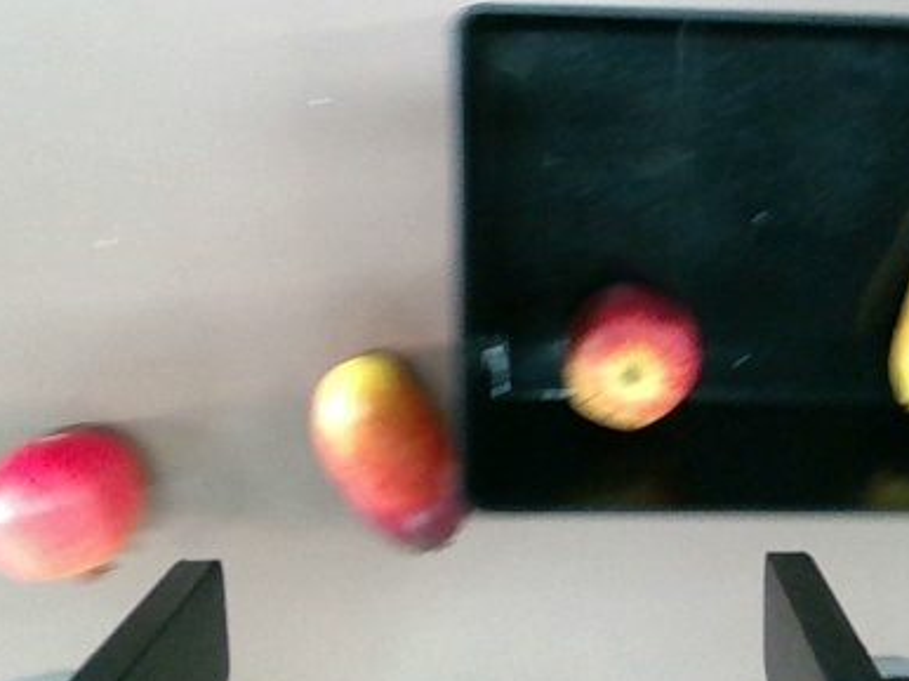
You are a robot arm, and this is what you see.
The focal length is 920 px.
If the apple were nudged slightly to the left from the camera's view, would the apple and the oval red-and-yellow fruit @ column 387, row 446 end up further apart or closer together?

closer together

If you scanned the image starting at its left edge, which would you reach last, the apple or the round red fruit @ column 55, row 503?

the apple

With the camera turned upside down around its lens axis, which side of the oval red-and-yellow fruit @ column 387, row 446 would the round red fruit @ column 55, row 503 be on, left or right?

right

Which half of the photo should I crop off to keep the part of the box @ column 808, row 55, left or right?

left

